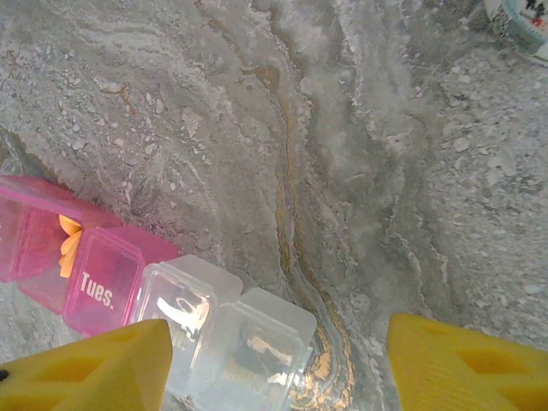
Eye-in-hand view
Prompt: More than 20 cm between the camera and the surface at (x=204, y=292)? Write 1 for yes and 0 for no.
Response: 0

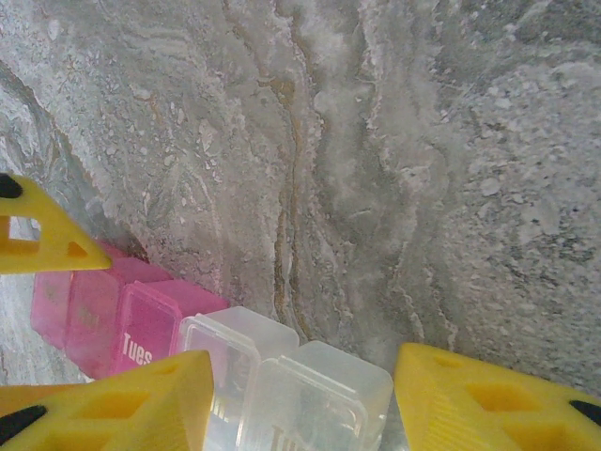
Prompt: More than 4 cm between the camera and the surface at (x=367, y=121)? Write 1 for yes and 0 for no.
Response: 1

